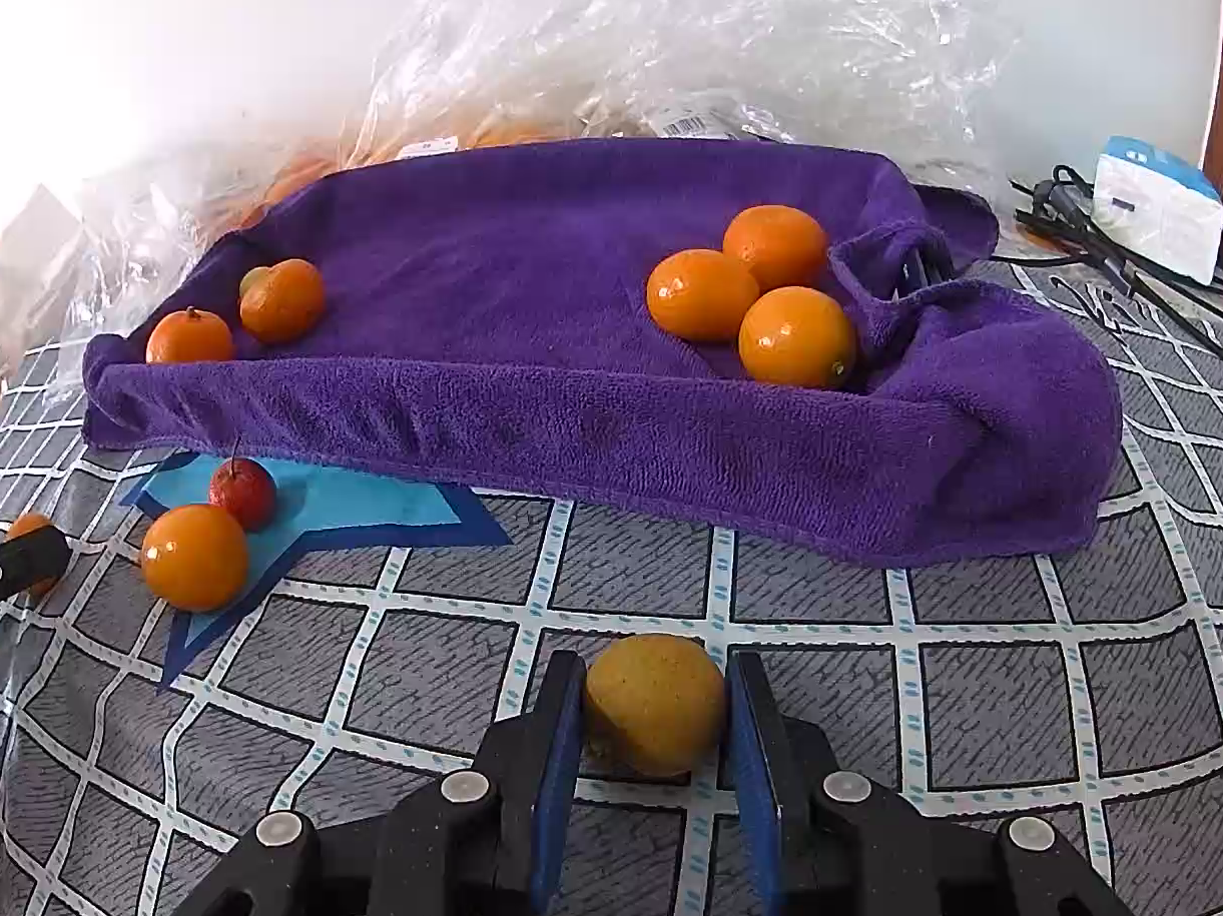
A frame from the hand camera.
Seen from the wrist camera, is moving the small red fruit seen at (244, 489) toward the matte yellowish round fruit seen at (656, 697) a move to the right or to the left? Right.
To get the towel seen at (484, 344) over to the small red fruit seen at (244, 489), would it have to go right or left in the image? Left.
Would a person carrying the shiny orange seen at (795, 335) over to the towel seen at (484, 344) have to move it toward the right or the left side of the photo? Left.
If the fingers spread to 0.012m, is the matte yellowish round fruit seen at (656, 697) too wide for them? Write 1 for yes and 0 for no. 1
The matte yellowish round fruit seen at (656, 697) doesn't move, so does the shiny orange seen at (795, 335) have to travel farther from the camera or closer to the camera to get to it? Closer.
